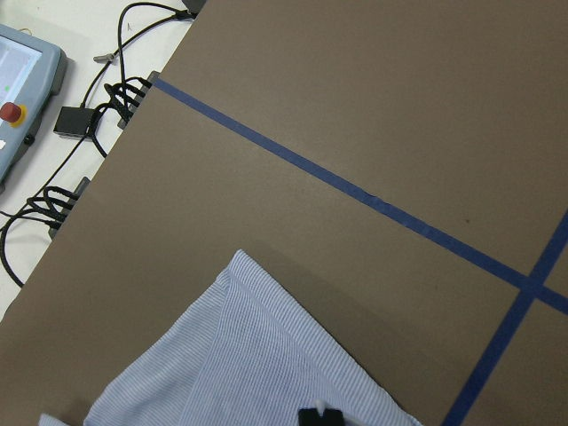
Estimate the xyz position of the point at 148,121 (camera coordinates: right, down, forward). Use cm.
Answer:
(-14.5, -9.6, 43.7)

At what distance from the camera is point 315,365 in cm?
30.6

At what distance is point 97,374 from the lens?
0.38 meters

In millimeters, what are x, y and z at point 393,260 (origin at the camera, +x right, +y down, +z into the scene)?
(84, 38, 318)

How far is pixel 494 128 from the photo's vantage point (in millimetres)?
318

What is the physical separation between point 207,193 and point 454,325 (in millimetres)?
239

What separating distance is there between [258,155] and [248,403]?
211mm

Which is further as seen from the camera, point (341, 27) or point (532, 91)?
point (341, 27)

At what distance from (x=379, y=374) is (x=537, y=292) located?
12.3cm

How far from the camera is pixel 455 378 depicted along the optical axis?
0.28 m

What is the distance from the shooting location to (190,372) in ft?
1.14

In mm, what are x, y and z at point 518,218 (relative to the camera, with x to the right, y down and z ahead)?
(169, 5, 296)

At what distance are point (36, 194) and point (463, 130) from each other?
574mm

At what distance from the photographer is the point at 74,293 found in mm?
410

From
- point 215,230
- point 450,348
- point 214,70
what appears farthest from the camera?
point 214,70

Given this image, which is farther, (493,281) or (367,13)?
(367,13)

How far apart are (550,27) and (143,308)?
0.42 metres

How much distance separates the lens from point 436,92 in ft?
1.12

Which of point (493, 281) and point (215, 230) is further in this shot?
point (215, 230)

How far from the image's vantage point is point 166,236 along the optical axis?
0.39m

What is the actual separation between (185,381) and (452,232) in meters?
0.25

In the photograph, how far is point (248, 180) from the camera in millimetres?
379

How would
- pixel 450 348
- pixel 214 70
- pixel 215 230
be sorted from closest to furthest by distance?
pixel 450 348 < pixel 215 230 < pixel 214 70
